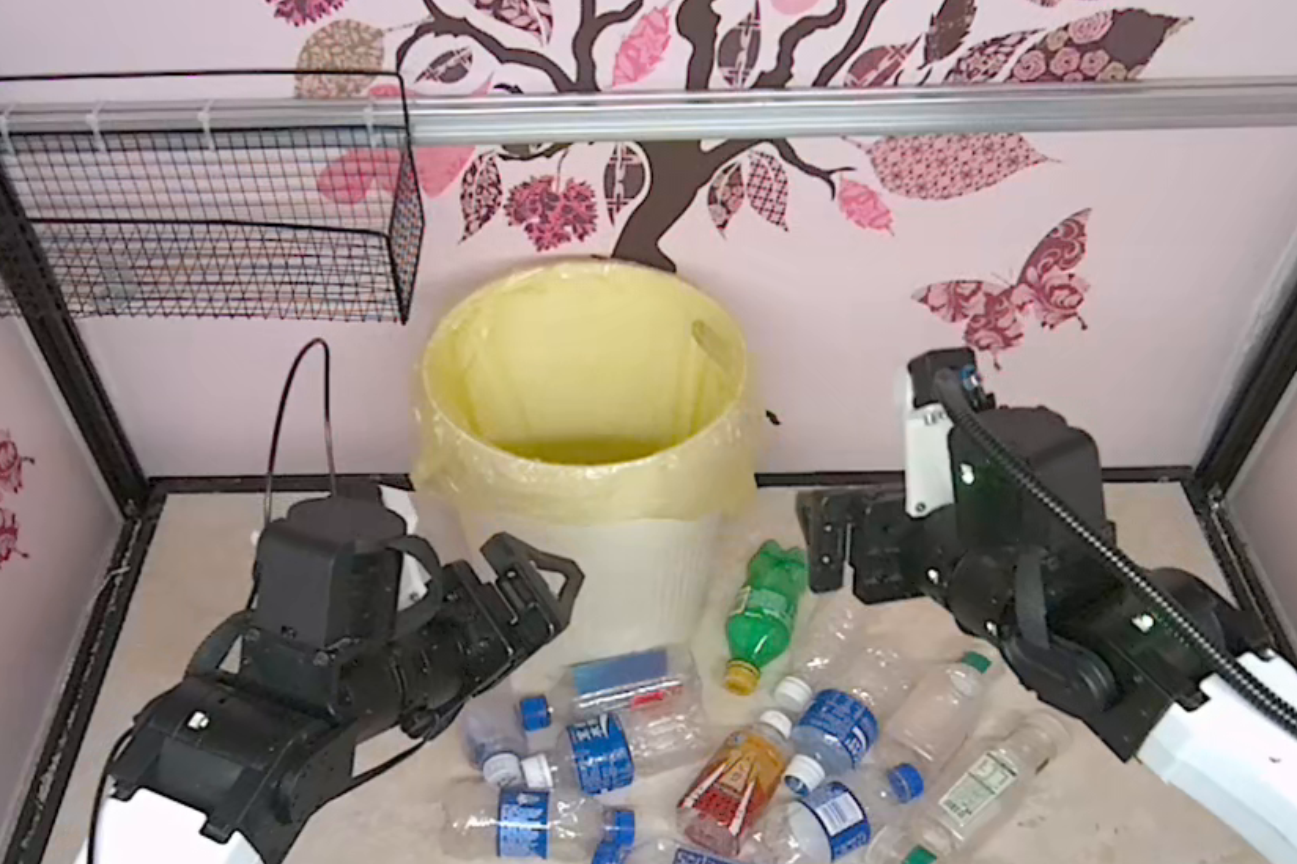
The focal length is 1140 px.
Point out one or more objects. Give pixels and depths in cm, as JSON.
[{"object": "clear slim bottle beside bin", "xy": [493, 732], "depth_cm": 101.2}]
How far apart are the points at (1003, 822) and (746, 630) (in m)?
0.277
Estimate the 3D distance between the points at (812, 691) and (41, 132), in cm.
79.6
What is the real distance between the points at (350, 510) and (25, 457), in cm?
68.0
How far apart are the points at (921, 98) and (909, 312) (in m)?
0.233
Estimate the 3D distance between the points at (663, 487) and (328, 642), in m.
0.371
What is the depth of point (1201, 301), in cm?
115.2
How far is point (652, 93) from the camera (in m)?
0.946
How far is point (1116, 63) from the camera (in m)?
0.948
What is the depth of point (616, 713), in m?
0.985
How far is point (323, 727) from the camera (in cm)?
51.9
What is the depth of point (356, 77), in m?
0.934
